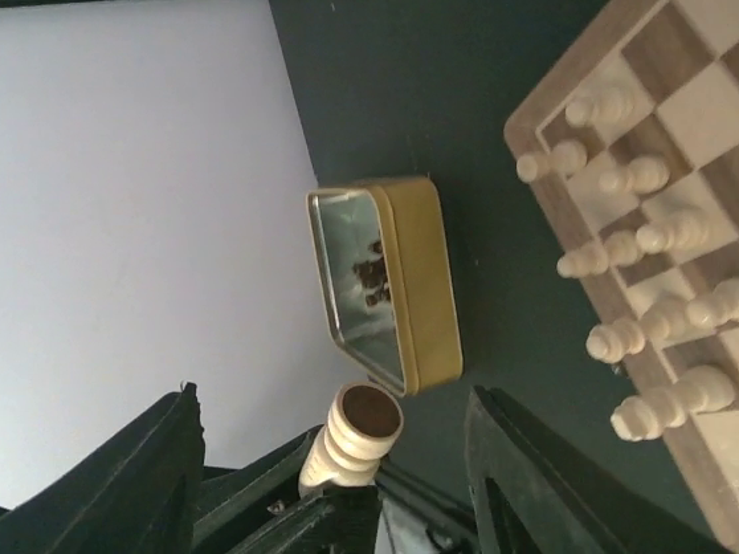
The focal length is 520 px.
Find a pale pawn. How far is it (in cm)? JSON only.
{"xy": [644, 175], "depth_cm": 21.5}
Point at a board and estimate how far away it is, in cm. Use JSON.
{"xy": [670, 37], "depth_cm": 20.3}
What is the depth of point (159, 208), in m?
0.713
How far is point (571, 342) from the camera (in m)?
0.323
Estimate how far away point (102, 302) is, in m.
0.673
